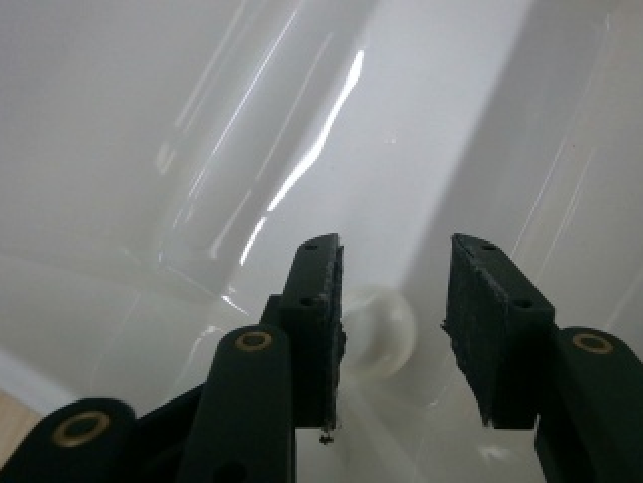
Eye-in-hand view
Point column 459, row 200 has a depth from the camera of 20 centimetres.
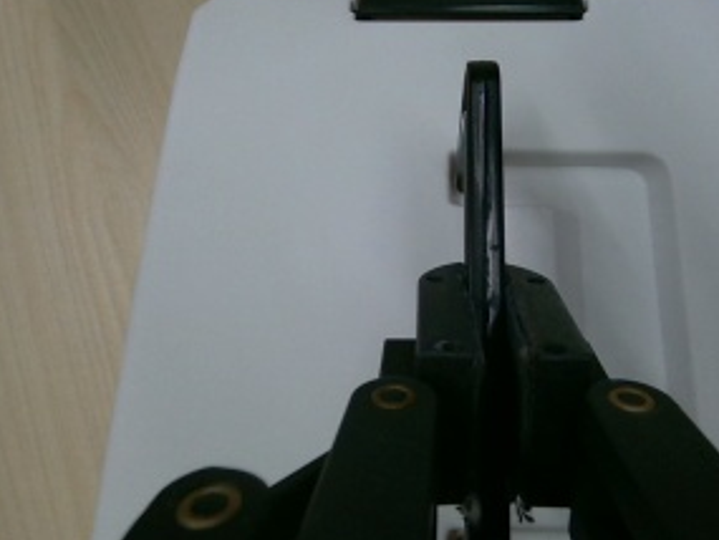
Point column 102, row 165 has a depth from the camera of 22 centimetres.
